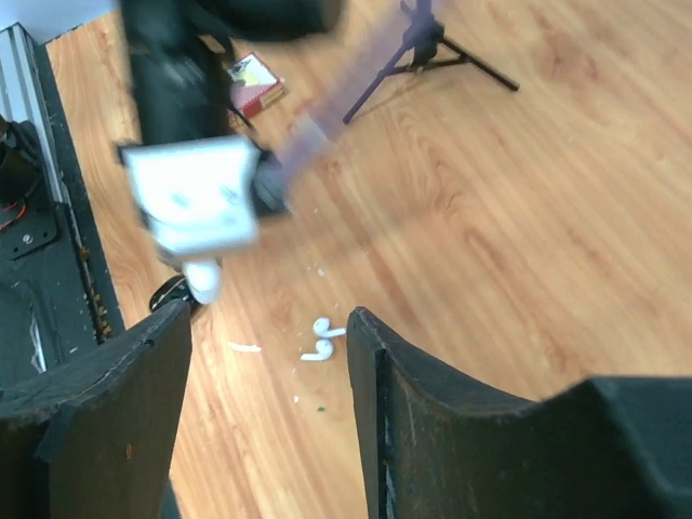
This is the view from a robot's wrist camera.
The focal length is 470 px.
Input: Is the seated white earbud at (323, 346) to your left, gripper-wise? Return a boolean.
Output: false
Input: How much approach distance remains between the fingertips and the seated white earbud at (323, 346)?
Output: About 13.4 cm along the axis.
